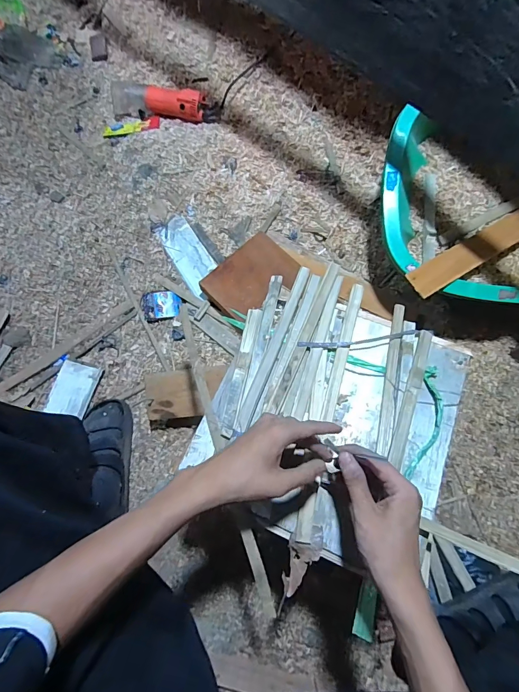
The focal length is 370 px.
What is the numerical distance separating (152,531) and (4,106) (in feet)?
4.607

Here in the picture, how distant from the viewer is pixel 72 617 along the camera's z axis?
28.2 cm

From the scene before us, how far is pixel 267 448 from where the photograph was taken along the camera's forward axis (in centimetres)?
36.9

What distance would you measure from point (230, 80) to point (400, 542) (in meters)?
1.193

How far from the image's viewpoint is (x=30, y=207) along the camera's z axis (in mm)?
999

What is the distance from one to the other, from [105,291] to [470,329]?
0.872m

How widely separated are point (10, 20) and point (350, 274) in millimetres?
1477

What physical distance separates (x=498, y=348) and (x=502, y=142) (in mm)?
457

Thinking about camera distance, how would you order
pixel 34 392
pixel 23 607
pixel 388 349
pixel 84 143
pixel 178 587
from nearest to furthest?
pixel 23 607 → pixel 388 349 → pixel 178 587 → pixel 34 392 → pixel 84 143

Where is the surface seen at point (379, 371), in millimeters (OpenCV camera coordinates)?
(170, 36, 520)

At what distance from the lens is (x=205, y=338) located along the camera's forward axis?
864mm

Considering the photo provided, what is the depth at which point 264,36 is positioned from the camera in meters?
1.004

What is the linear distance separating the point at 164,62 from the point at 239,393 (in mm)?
1153

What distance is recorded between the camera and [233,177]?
998mm

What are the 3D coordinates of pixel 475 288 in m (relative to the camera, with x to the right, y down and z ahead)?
(0.411, -0.109, 0.697)

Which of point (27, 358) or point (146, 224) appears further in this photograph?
point (146, 224)

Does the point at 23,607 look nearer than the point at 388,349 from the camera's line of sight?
Yes

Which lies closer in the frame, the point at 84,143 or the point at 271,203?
the point at 271,203

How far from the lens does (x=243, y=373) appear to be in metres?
0.518

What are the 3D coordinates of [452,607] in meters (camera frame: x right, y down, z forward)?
(0.337, 0.457, 0.638)

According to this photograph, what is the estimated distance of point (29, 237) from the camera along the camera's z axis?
0.972 meters

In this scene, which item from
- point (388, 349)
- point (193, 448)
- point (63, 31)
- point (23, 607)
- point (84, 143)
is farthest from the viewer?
point (63, 31)

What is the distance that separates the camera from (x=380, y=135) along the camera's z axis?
0.893 metres
